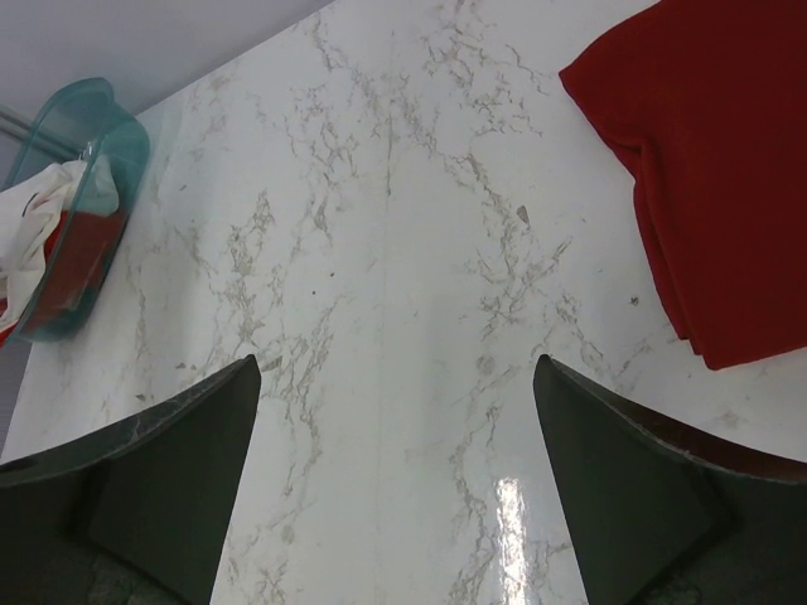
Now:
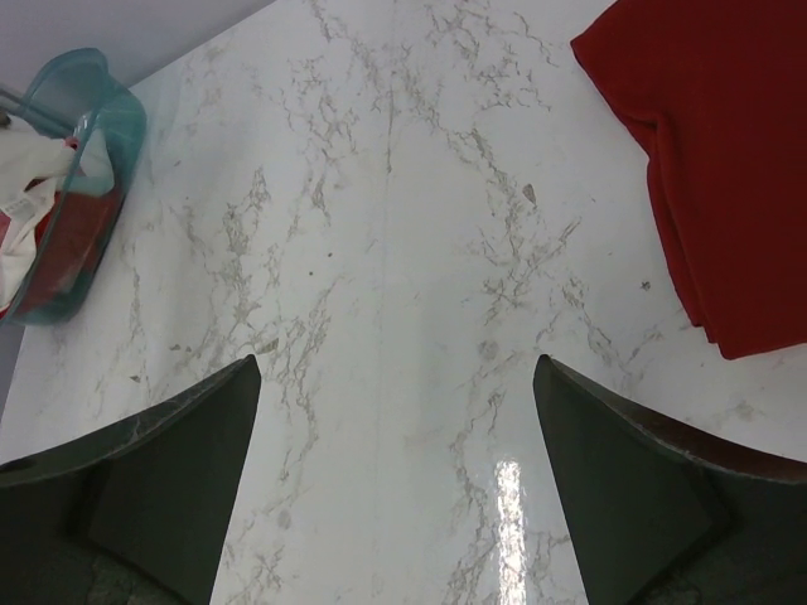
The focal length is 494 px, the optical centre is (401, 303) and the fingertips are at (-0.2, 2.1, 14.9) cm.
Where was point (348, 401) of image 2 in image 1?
[351, 416]
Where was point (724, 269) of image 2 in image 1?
[706, 284]
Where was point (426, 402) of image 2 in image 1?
[426, 416]
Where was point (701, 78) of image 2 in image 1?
[680, 107]
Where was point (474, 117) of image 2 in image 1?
[470, 143]
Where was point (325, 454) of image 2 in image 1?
[329, 468]
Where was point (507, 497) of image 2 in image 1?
[506, 507]
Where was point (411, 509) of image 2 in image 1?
[413, 521]
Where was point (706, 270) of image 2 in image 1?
[689, 285]
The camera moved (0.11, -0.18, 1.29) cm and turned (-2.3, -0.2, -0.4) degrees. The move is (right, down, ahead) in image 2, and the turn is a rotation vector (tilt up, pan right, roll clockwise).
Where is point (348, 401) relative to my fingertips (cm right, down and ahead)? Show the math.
Match in image 1: (351, 416)
Lens distortion: small
With the camera's turn undone = (351, 416) rotated by (2.3, 0.2, 0.4) degrees = (352, 395)
Shift in y = 395 - 401 = -6 px, too small to triangulate
Estimated depth ≈ 35.1 cm
Right of the camera = (x - centre x) * depth / focal length = (348 - 401) * 35.1 / 494 = -3.8 cm
Down from the camera = (y - centre y) * depth / focal length = (401 - 303) * 35.1 / 494 = 7.0 cm
Offset = (right, down, depth) - fingertips = (-3.8, 7.0, 35.1) - (-0.2, 2.1, 14.9) = (-3.6, 4.9, 20.2) cm
If I closed now, would that point be between the fingertips? no
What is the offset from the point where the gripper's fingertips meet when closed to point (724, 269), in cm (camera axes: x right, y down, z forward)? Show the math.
Match in image 1: (706, 284)
Lens distortion: small
With the camera's turn undone = (706, 284) rotated by (2.3, 0.2, 0.4) degrees = (709, 266)
Shift in x = 709 - 724 = -15 px
Pixels from centre = 709 - 401 = 308 px
Depth = (focal length * move right - pixels from centre * move ahead) / shift = (494 * 0.11 - 308 * 1.29) / (-15) = (54.34 - 397.32) / (-15) = -342.98 / (-15) = 22.9 cm
Right of the camera ≈ 15.2 cm
Down from the camera ≈ -1.6 cm
Offset = (right, down, depth) - fingertips = (15.2, -1.6, 22.9) - (-0.2, 2.1, 14.9) = (15.4, -3.7, 8.0) cm
If I closed now, would that point be between the fingertips? no
